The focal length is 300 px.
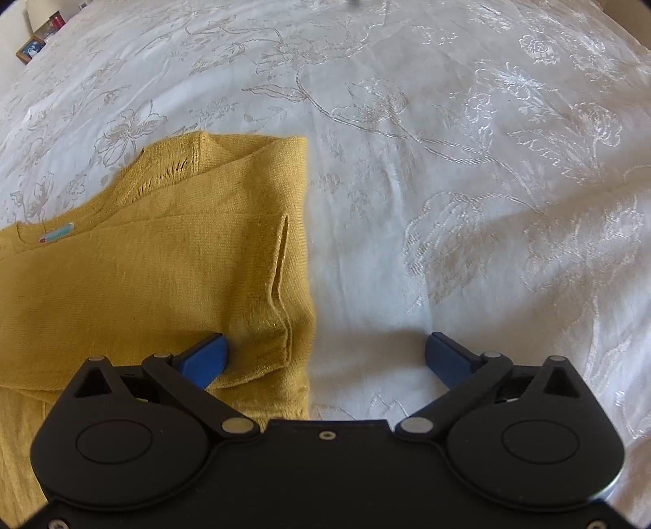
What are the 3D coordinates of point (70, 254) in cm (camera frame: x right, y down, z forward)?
(-18.4, -1.0, 15.7)

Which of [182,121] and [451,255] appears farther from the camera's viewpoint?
[182,121]

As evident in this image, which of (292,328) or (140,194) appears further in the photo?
(140,194)

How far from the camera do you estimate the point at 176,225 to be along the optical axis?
0.152 meters

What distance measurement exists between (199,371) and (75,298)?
0.127 m

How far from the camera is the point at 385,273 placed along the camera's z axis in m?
0.141

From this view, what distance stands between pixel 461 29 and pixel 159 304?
34.4cm

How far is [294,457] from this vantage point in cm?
4.8

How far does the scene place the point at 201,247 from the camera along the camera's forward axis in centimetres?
14.7

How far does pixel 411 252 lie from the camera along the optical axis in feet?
0.468

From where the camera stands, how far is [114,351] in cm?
13.2

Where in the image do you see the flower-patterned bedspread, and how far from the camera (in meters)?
[468,183], 0.149 meters

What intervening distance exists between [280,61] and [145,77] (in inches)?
6.10

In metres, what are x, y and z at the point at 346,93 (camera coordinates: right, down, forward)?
(0.012, -0.118, 0.180)

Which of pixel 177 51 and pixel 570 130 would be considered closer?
pixel 570 130

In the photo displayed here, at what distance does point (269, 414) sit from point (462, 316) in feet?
0.317

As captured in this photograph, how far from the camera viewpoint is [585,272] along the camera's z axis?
0.116 metres

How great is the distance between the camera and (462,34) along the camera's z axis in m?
0.205
